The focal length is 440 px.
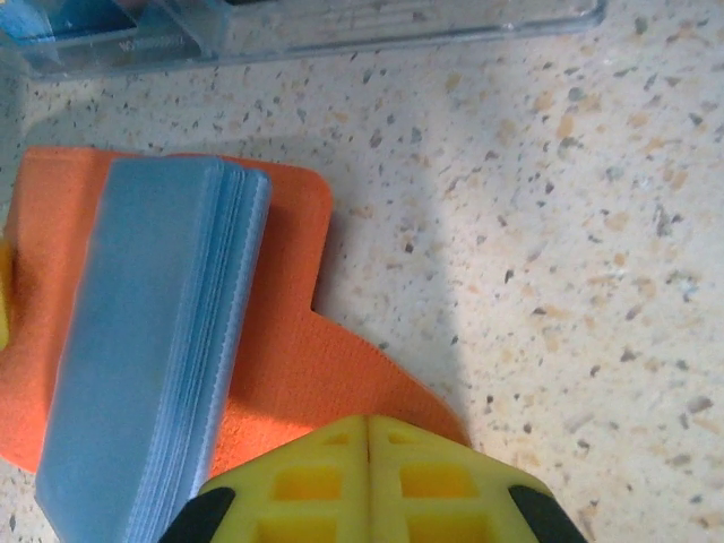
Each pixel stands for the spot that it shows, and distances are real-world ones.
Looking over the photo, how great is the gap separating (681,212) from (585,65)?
3.4 centimetres

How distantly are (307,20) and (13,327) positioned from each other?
0.432ft

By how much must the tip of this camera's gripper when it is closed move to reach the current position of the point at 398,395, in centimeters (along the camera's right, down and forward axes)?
(0.6, -0.9, 0.1)

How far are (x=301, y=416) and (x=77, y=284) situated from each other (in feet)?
0.275

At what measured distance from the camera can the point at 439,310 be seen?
0.094 m

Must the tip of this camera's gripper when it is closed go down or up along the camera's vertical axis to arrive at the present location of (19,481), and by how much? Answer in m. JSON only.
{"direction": "down", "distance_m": 0.037}

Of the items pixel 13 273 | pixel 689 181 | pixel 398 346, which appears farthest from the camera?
pixel 13 273

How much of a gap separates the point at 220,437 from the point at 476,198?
0.268ft

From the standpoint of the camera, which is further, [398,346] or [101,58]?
[101,58]

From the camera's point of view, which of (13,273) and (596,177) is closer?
(596,177)

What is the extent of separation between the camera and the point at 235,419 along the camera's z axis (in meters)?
0.105

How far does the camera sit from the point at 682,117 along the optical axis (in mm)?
78

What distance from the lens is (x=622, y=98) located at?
82 mm

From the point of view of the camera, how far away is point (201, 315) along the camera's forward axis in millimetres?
94

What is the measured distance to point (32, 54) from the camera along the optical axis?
0.513ft

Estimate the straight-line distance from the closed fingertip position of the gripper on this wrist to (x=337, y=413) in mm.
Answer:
10

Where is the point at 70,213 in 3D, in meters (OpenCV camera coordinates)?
(-0.090, -0.019, 0.135)

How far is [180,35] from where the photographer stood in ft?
0.405

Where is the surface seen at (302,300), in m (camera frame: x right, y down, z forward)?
(-0.014, 0.006, 0.103)

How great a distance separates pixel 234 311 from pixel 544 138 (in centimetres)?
7.4

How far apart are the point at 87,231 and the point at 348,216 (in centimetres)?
8.3

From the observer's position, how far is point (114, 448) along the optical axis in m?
0.100

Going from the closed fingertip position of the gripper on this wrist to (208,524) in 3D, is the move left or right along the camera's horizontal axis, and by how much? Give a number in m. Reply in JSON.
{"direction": "left", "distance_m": 0.021}

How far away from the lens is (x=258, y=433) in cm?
10.4

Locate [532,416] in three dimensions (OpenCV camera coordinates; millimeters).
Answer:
(32, 27, 84)

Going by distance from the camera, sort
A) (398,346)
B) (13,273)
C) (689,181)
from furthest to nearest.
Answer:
(13,273) > (398,346) > (689,181)

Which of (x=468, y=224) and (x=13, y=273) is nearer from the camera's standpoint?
(x=468, y=224)
